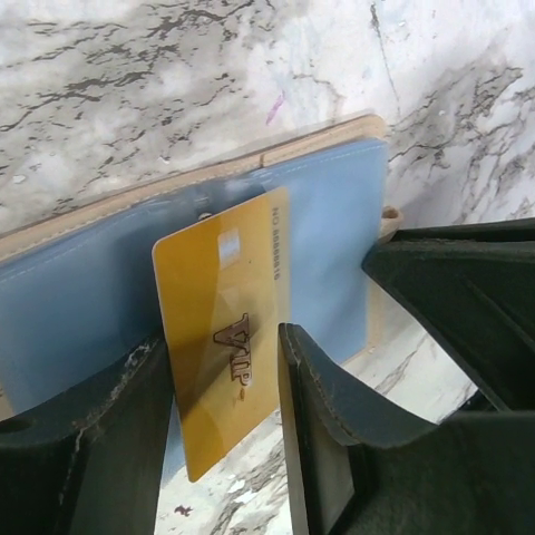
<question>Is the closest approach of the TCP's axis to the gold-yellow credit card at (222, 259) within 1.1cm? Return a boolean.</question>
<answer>false</answer>
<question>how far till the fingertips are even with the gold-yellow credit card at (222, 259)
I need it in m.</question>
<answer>0.009</answer>
